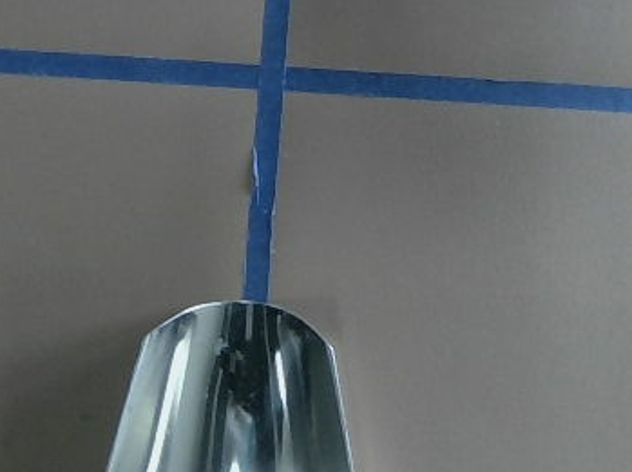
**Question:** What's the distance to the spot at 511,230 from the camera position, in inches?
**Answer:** 13.0 in

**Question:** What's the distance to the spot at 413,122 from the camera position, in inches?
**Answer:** 13.0 in

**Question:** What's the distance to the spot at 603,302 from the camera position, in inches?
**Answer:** 13.0 in

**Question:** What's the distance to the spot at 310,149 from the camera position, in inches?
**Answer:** 13.1 in

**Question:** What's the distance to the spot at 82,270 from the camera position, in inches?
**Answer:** 13.1 in

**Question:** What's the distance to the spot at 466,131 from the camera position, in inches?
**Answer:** 13.0 in

